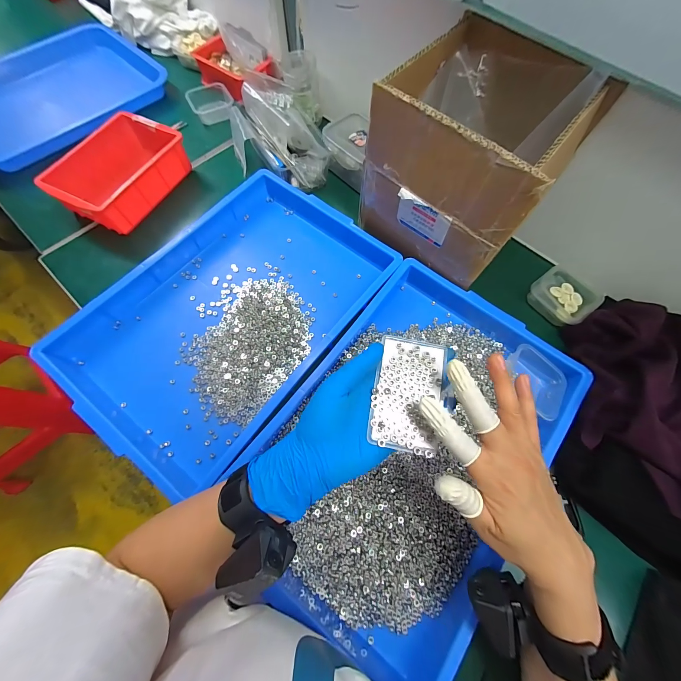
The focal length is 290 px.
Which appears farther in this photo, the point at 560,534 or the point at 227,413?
the point at 227,413

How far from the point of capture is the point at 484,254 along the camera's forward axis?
1.136ft

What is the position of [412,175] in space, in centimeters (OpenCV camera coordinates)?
(8.5, -19.6, 34.1)

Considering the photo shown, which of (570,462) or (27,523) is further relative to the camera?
(27,523)

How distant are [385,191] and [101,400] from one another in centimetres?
45.9

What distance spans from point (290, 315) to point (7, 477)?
1373mm

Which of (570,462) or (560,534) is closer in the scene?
(560,534)

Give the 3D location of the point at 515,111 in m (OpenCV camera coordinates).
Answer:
(0.224, -0.292, 0.367)

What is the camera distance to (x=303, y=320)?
43.0 centimetres

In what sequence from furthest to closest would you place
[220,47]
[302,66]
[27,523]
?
[27,523]
[220,47]
[302,66]

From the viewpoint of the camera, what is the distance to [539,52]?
31.9cm

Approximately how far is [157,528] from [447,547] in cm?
30.4

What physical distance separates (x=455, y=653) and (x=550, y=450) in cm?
22.7

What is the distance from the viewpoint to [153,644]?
0.20 m

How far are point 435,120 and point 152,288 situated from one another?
42.4 centimetres

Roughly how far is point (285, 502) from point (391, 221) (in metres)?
0.38

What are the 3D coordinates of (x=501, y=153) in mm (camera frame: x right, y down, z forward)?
(147, -170, 262)

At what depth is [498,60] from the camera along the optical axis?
1.131ft

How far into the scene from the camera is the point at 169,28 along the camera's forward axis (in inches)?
24.97

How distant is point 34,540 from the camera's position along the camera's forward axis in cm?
99.0

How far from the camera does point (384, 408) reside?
0.24m

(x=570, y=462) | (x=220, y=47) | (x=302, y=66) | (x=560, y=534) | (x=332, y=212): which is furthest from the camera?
(x=220, y=47)

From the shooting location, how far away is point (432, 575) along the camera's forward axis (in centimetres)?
31.7
